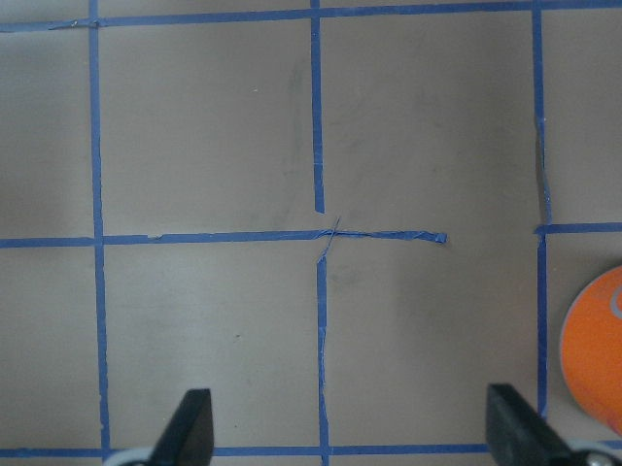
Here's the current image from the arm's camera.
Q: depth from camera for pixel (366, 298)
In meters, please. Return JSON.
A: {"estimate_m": 0.491}
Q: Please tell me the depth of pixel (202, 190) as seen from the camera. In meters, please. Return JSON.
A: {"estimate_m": 0.493}
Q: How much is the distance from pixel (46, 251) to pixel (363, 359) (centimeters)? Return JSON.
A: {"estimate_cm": 37.1}
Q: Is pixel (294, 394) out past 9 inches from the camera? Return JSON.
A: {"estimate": true}
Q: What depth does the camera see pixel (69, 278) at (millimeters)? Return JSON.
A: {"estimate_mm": 500}
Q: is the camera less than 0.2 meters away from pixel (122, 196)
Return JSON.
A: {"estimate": false}
